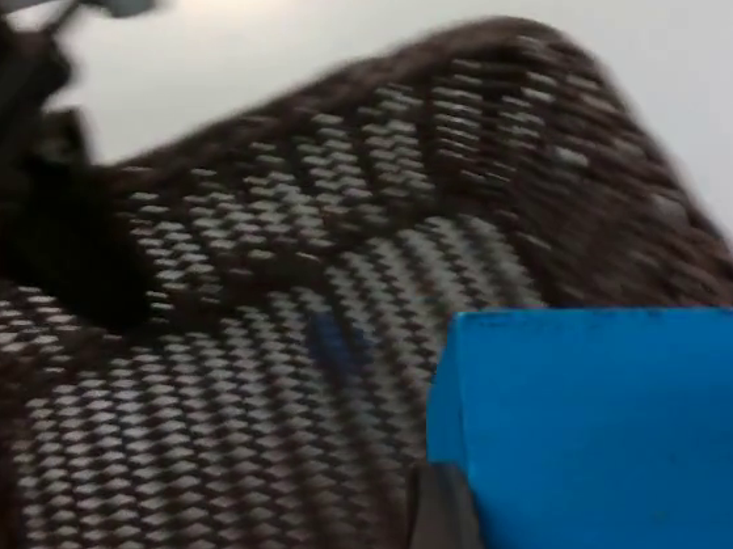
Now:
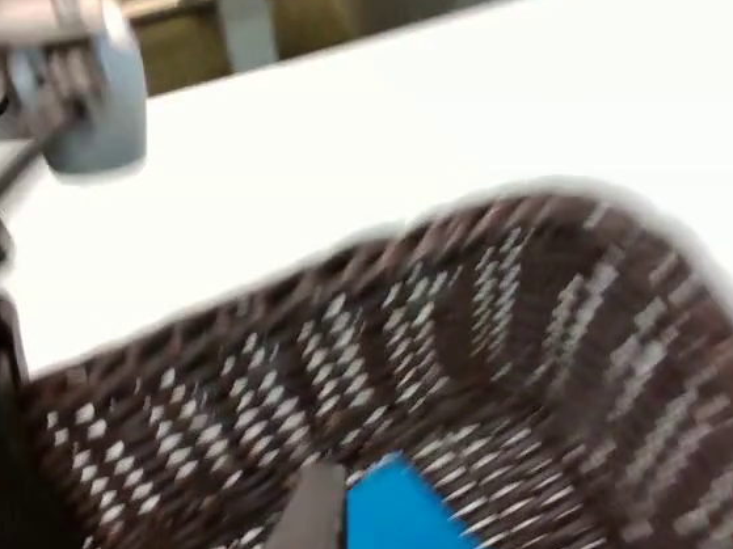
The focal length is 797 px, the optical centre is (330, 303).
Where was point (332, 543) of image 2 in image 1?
on the gripper
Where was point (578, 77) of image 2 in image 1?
out of view
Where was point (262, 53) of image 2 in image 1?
out of view
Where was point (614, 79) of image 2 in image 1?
out of view
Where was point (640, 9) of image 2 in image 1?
out of view
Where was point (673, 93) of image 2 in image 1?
out of view
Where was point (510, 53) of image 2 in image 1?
out of view
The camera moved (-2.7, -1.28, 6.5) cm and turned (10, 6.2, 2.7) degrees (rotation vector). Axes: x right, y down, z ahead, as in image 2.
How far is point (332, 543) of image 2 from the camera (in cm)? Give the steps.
Same point in image 1: it moves with the camera, so can't triangulate
Depth ≈ 9.0 cm
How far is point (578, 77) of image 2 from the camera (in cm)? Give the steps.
Same point in image 1: out of view, so can't triangulate
Depth ≈ 60.9 cm
